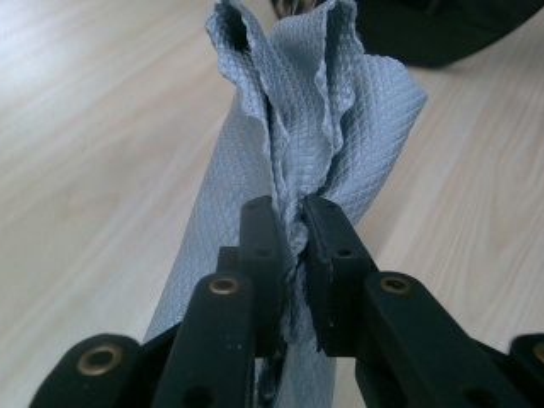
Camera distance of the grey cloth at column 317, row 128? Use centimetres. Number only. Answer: 11.6
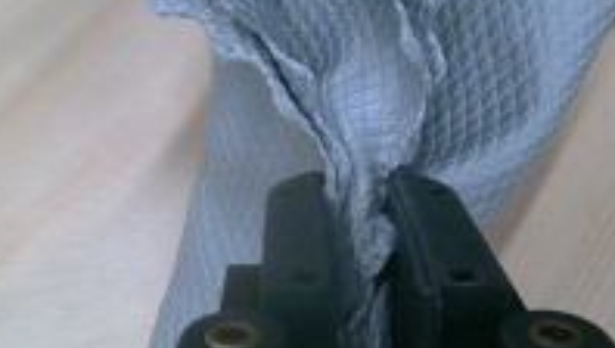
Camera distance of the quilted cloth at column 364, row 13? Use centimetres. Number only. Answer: 9.9
